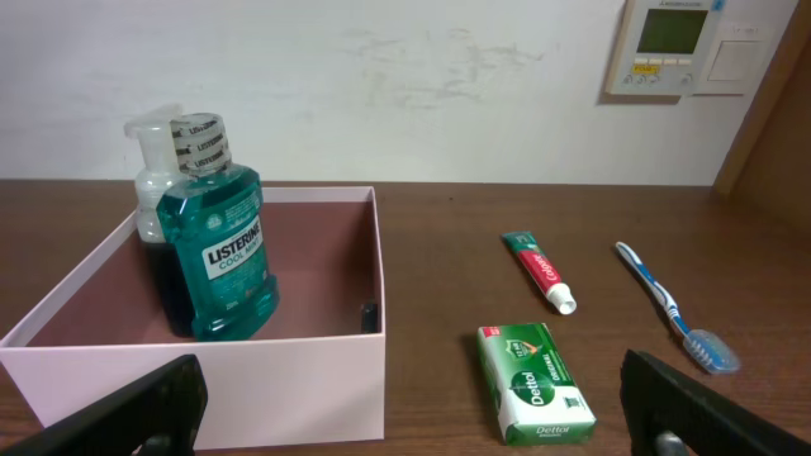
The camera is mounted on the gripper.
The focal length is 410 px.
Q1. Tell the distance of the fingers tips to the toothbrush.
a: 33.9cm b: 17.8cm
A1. a

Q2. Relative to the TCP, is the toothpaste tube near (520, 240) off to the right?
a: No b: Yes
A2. b

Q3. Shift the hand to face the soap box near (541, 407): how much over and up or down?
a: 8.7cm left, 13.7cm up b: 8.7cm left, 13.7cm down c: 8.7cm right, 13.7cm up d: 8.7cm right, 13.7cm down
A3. d

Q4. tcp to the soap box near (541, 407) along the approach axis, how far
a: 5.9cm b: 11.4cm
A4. b

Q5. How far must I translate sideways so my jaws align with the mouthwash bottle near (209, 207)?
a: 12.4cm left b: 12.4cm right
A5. a

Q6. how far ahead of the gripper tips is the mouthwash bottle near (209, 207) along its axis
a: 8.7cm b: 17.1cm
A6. b

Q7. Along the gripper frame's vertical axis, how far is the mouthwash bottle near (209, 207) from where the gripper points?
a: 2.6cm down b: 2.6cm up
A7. a

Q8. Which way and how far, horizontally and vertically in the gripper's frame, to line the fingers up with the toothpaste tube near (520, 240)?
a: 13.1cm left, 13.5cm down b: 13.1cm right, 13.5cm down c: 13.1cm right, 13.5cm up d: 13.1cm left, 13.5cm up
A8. b

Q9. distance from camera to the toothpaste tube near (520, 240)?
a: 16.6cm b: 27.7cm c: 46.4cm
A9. c

